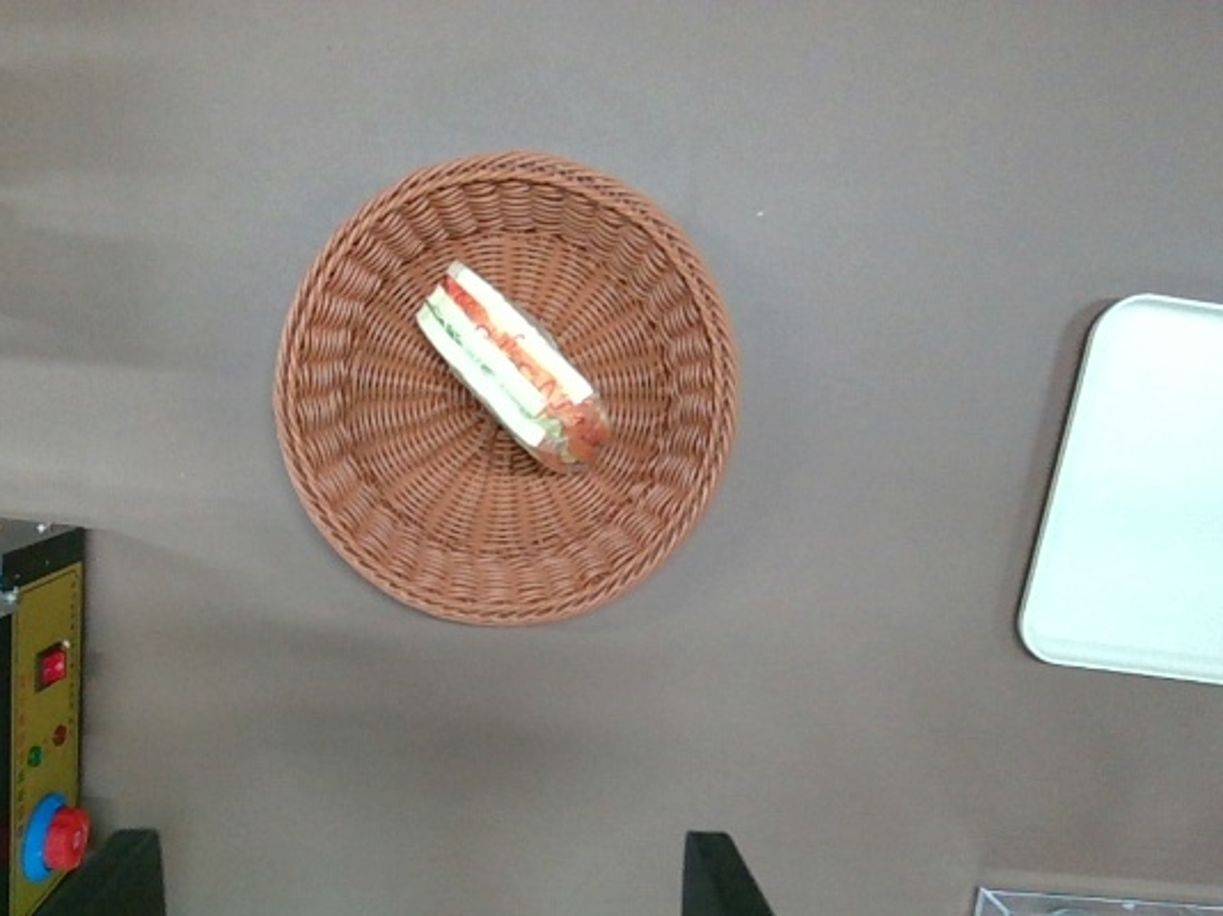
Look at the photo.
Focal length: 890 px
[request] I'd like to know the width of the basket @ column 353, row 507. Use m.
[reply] About 0.290 metres
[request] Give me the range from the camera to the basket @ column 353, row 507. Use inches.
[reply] About 23.4 inches
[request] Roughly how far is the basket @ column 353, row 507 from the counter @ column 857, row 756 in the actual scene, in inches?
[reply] About 16.4 inches
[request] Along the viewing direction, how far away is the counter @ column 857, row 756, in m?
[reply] About 0.668 metres
